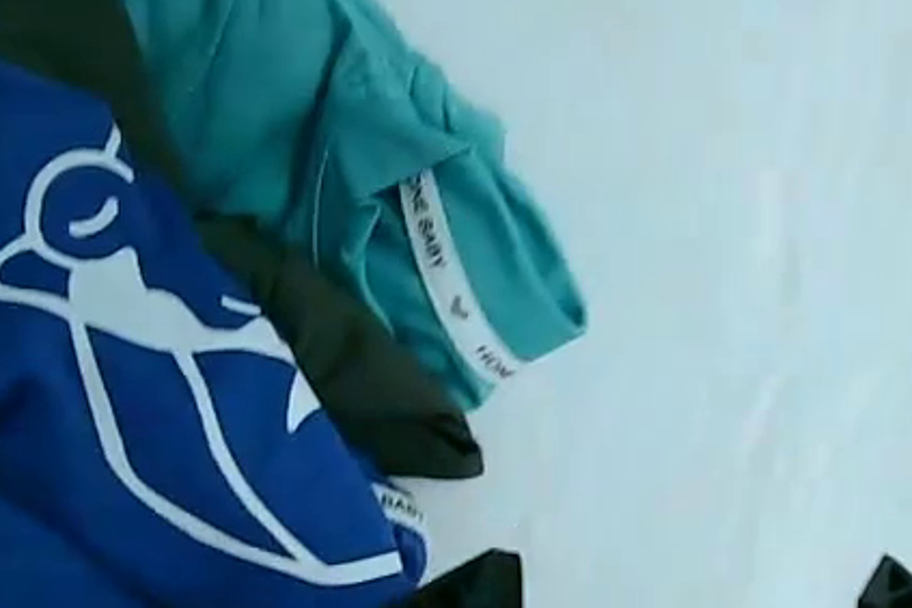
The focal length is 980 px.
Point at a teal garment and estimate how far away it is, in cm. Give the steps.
Location: (307, 119)
Edges: (252, 216), (413, 50)
Apparent span = √((413 - 252)² + (216 - 50)²) = 231 px
True span ≈ 5.4 cm
Distance = focal length × true span / apparent span = 980 × 5.4 / 231 = 22.9 cm
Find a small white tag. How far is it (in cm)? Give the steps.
Location: (451, 294)
Edges: (404, 181), (499, 379)
Apparent span = √((499 - 404)² + (379 - 181)²) = 220 px
True span ≈ 5.0 cm
Distance = focal length × true span / apparent span = 980 × 5.0 / 220 = 22.3 cm
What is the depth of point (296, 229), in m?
0.232
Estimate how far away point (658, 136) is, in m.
0.237
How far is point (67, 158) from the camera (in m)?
0.205
